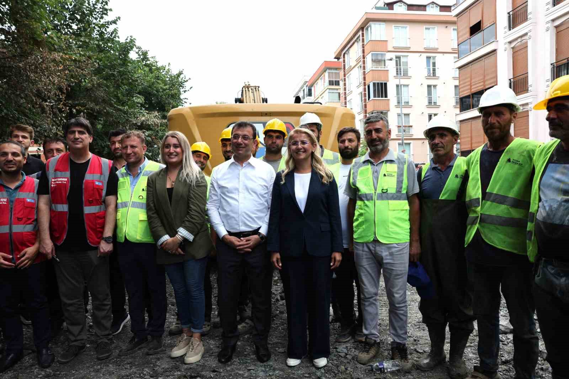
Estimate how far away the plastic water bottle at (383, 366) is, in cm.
356.8
